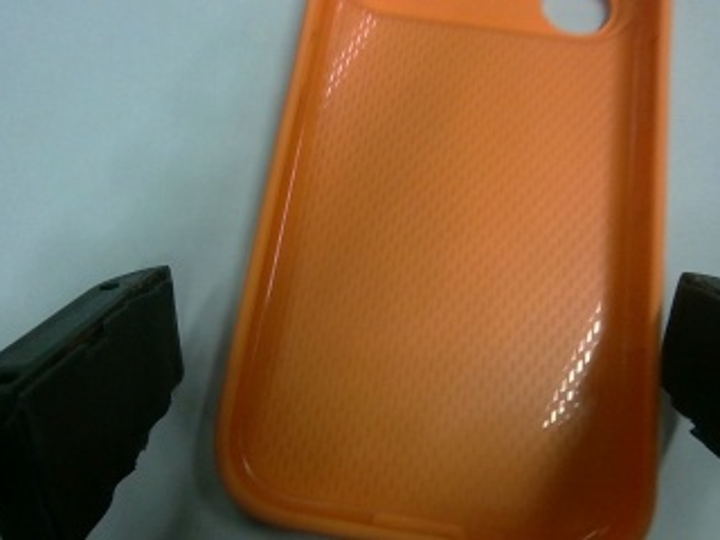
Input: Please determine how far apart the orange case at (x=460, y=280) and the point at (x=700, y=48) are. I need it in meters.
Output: Roughly 0.081m.
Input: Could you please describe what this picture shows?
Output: An orange phone case with a textured interior lies on a pale surface between two dark gripper fingers.
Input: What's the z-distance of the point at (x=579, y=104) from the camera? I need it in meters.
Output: Roughly 0.106m.
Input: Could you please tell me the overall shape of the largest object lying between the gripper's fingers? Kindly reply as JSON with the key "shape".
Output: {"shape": "rounded rectangle"}
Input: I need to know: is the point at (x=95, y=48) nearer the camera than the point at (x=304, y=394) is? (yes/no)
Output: No.
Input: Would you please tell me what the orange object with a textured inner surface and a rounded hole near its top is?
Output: It appears to be a phone case.
